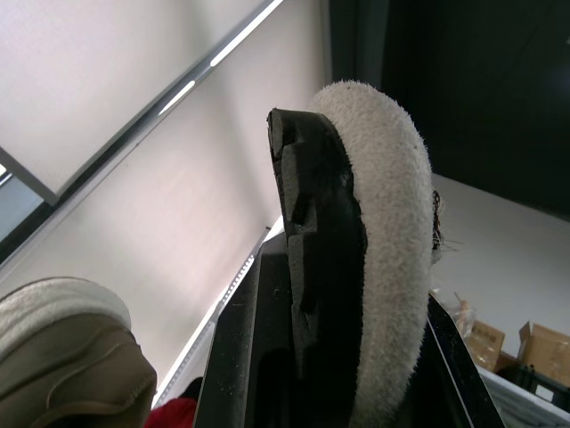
[request] Is the spot at <279, 164> farther from the camera than the spot at <27, 19>?
[reply] nope
[request] Is the spot at <307, 153> farther from the camera than the spot at <71, 118>?
[reply] nope
[request] Is the spot at <54, 102> farther from the camera than the spot at <447, 320>?
[reply] yep
[request] camera to the spot at <174, 78> distance pls
Give it in cm. No need to be exact.
[reply] 104
